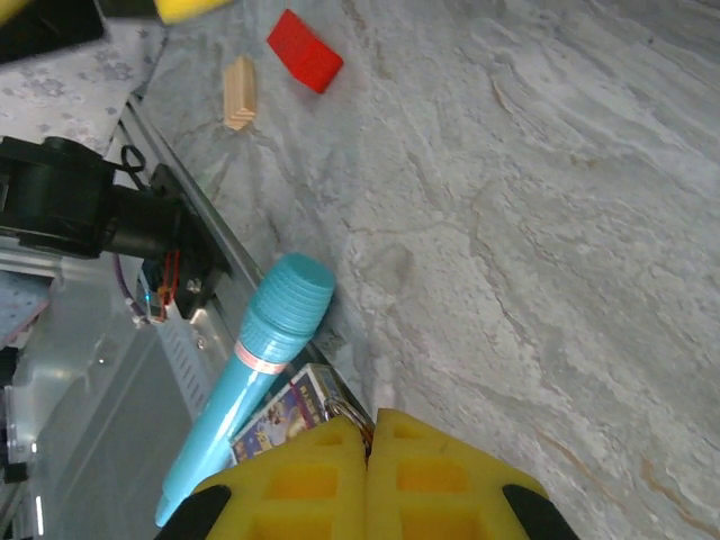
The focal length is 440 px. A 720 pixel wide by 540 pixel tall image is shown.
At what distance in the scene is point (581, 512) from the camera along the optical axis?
171mm

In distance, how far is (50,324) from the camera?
2.228ft

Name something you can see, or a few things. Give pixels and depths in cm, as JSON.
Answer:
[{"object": "picture card", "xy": [287, 414], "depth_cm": 26.4}, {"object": "teal cylinder", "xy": [254, 389], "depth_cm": 27.6}, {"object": "red block", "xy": [304, 52], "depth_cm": 30.2}, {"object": "tan wooden block", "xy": [237, 92], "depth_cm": 38.5}]

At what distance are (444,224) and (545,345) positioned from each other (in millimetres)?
82

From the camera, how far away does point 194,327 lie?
389 mm

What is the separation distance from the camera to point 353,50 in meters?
0.312

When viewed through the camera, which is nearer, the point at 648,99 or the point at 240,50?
the point at 648,99

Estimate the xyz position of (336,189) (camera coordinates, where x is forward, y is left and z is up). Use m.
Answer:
(0.298, 0.017, 0.055)

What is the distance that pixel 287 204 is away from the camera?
1.088ft

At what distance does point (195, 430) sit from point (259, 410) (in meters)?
0.050

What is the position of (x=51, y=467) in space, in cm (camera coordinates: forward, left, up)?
(57.3, 40.9, -26.0)

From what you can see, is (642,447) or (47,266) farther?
(47,266)

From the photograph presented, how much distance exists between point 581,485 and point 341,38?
316mm

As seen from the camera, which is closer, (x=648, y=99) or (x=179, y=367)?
(x=648, y=99)

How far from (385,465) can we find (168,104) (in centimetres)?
56.3

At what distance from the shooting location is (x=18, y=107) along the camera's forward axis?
1.843 feet

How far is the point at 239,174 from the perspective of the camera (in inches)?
15.22

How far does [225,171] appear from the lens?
0.403 m
